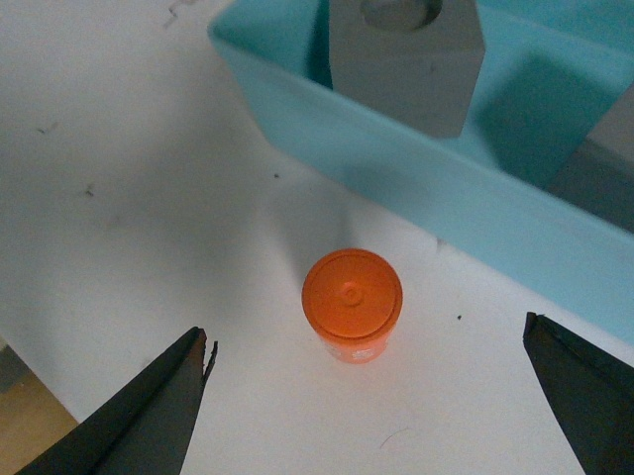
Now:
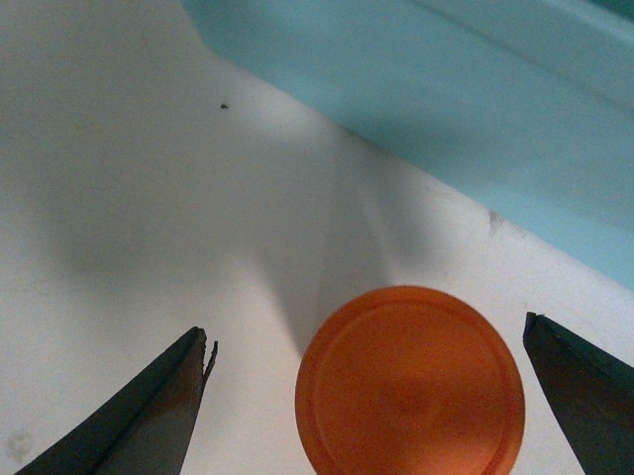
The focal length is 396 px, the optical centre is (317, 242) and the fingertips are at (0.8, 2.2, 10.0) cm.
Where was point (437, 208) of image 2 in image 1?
[403, 235]
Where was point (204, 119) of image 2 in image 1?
[264, 183]
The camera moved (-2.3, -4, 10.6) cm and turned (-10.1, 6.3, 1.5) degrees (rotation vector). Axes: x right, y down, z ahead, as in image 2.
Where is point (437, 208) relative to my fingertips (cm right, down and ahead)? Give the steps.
In image 1: (403, 235)
Lens distortion: small
Corrected for the turn = (403, 235) rotated by (10.1, -6.3, -1.5) degrees = (358, 163)
Parallax in x = 358 − 437 = -79 px
Pixels from centre = 358 − 317 = 41 px
Depth = (focal length × move right − pixels from centre × move ahead) / parallax = (396 × (-2.3) − 41 × 10.6) / (-79) = (-910.8 − 434.6) / (-79) = -1345.4 / (-79) = 17.0 cm
Right of the camera = (x − centre x) × depth / focal length = (437 − 317) × 17.0 / 396 = 5.2 cm
Down from the camera = (y − centre y) × depth / focal length = (208 − 242) × 17.0 / 396 = -1.5 cm
Offset = (right, down, depth) − fingertips = (5.2, -1.5, 17.0) − (0.8, 2.2, 10.0) = (4.4, -3.7, 7.0) cm
Between the fingers? no
